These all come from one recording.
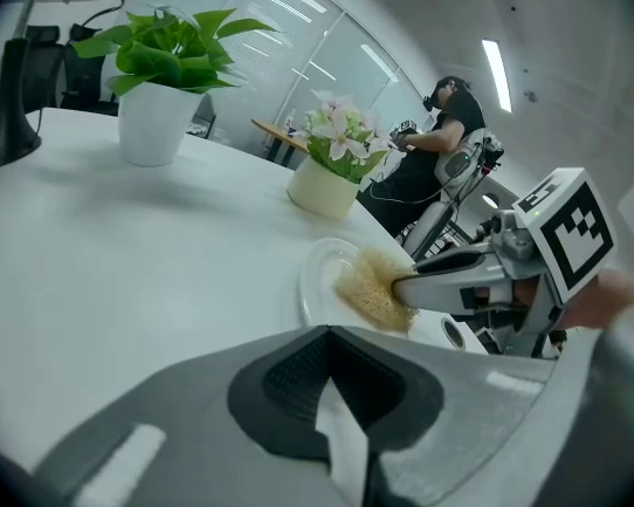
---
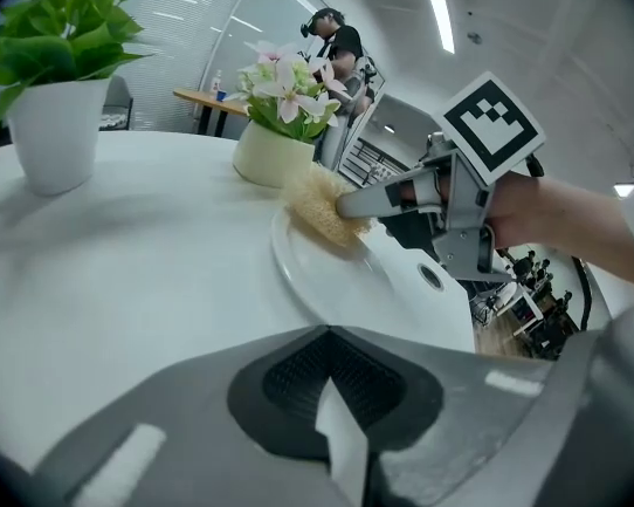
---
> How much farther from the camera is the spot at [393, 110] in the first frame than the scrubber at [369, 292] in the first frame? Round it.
1.89 meters
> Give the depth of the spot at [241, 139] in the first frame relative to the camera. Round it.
1.70 meters
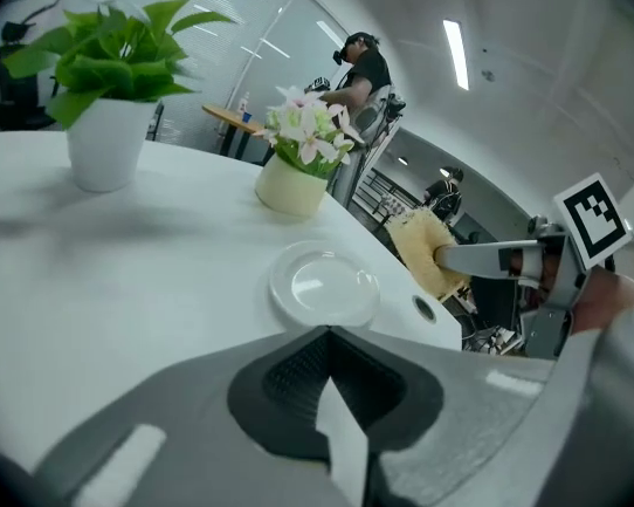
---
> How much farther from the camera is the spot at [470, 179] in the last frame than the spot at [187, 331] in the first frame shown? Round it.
2.54 meters
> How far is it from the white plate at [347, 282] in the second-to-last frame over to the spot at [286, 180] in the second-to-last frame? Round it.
0.18 meters
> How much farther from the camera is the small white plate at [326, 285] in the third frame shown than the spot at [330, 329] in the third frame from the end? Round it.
0.10 meters
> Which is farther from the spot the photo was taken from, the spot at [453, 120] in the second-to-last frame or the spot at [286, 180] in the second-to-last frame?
The spot at [286, 180] in the second-to-last frame
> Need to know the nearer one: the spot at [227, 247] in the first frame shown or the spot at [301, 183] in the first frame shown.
The spot at [227, 247] in the first frame shown
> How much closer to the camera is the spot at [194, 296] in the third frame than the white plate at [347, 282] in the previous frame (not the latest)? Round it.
0.05 meters
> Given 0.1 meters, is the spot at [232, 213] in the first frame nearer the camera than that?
Nope
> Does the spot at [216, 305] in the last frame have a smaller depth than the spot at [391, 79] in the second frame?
Yep
